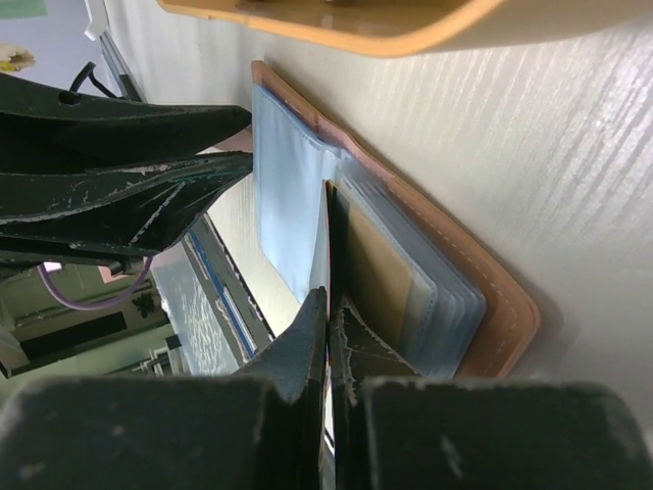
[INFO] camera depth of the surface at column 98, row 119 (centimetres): 20
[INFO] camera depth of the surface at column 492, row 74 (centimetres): 9
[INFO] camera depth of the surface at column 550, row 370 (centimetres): 10
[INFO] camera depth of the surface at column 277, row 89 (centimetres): 18
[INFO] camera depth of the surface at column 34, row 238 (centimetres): 19
